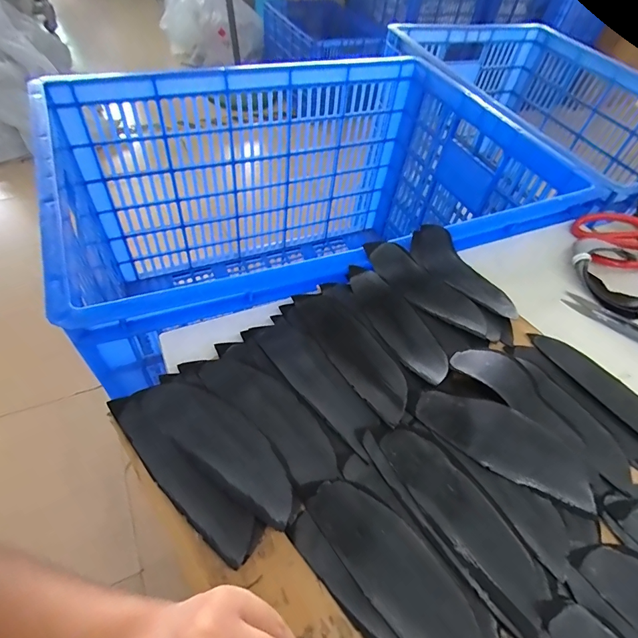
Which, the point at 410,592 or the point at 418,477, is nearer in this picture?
the point at 410,592

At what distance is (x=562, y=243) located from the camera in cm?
50.2

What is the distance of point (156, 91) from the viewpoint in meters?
0.617

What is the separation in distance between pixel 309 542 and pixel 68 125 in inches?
26.17

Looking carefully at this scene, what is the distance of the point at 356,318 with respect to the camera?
36.7 cm

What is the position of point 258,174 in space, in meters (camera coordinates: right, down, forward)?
(-0.122, -0.292, 0.807)

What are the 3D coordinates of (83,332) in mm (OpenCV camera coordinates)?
(-195, 11, 332)

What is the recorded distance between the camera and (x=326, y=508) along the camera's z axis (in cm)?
27.0

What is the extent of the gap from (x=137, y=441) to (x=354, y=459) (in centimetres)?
15.7

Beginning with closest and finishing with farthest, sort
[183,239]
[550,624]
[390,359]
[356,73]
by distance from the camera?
[550,624]
[390,359]
[356,73]
[183,239]

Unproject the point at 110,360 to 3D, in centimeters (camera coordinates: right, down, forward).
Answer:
(-19.4, 3.8, 37.0)

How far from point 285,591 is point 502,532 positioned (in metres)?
0.147

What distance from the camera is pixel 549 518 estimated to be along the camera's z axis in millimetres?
276

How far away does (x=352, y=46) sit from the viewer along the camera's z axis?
7.063 feet

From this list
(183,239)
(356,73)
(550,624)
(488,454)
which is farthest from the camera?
(183,239)

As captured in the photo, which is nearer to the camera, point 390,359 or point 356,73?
point 390,359

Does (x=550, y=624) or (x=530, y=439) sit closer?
(x=550, y=624)

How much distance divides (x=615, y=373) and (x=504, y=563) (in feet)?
0.736

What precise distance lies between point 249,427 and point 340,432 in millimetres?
68

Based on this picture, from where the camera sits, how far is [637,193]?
1.849 ft

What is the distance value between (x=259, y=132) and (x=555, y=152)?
0.500 metres

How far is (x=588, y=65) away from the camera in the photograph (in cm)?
93.5

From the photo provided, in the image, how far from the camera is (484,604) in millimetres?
245
